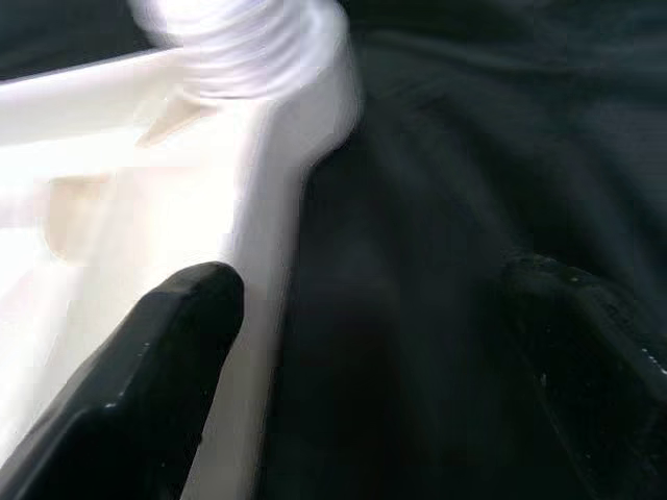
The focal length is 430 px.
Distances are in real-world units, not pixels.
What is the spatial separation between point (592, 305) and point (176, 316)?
67mm

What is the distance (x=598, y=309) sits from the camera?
0.218 ft

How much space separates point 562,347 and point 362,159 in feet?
0.299

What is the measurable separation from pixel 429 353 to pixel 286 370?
0.126 feet

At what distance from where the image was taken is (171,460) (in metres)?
0.065

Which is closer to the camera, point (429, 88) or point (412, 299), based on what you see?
point (412, 299)

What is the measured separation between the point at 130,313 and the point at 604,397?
0.252ft

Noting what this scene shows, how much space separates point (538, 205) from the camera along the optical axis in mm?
125

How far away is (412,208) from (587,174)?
5.3cm

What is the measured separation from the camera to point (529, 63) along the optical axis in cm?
15.3

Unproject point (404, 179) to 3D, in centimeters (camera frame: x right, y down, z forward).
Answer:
(2.2, -2.2, 13.9)

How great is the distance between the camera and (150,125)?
0.491ft

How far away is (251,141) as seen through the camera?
11.7 centimetres

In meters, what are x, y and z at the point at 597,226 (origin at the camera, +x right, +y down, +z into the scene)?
(0.072, -0.006, 0.118)

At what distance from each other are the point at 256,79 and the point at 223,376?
0.079 metres

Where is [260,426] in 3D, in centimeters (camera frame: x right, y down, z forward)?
(-1.9, 4.3, 10.2)

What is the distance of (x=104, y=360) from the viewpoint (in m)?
0.061

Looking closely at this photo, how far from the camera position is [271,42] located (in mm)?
112

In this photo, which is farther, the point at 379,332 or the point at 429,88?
the point at 429,88

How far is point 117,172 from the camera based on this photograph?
14.2cm

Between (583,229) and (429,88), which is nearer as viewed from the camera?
(583,229)
